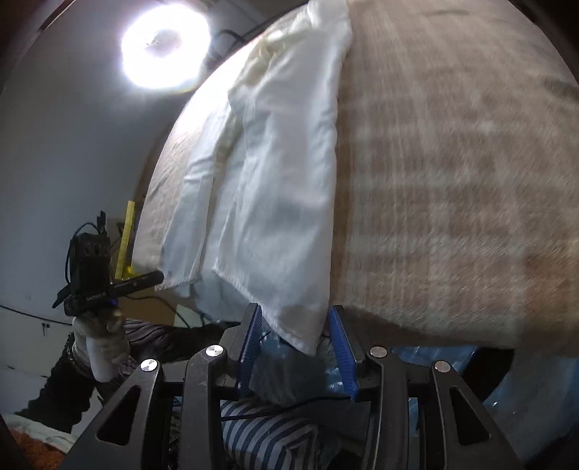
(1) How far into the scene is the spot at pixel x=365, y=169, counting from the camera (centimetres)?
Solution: Somewhere near 14.8 cm.
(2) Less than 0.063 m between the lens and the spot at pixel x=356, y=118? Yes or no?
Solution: No.
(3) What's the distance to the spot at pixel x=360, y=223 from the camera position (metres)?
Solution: Somewhere near 0.147 m.
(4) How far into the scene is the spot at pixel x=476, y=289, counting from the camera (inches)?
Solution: Approximately 3.5 in.
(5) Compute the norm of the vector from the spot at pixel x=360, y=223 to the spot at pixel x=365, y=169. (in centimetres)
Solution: Around 4.1 cm.
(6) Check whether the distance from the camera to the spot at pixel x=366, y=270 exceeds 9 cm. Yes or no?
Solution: Yes.
